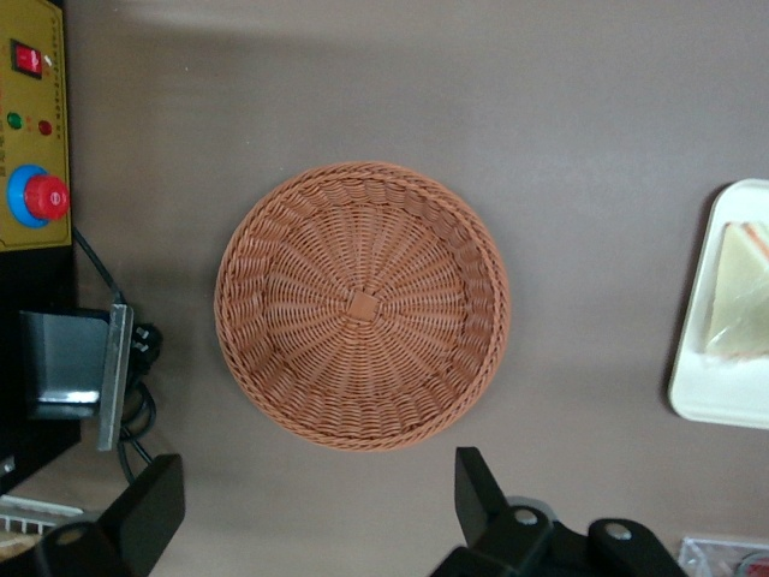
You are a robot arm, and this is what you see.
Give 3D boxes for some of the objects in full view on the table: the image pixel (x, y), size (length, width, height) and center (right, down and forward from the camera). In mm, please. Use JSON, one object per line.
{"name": "round wicker basket", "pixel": [359, 305], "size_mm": [283, 282, 59], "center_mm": [-22, 21, 488]}

